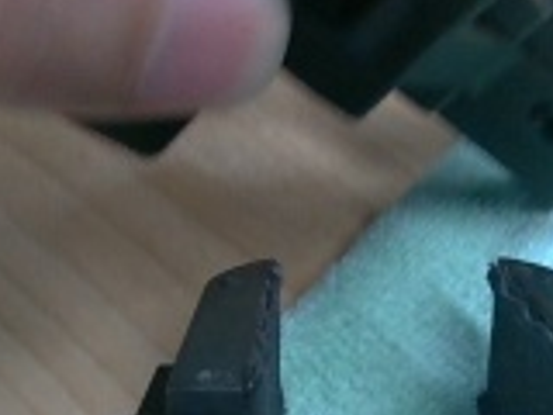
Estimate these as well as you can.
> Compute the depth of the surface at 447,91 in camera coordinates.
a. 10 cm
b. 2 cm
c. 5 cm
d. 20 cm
a
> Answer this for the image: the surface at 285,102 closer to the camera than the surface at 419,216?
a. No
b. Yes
a
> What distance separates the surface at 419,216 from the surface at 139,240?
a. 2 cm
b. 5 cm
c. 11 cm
b
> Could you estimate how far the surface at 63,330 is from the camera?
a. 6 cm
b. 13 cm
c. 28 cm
b
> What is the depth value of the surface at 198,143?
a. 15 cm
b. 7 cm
a
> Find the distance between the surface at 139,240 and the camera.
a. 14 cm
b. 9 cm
a
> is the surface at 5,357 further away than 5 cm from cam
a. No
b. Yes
b
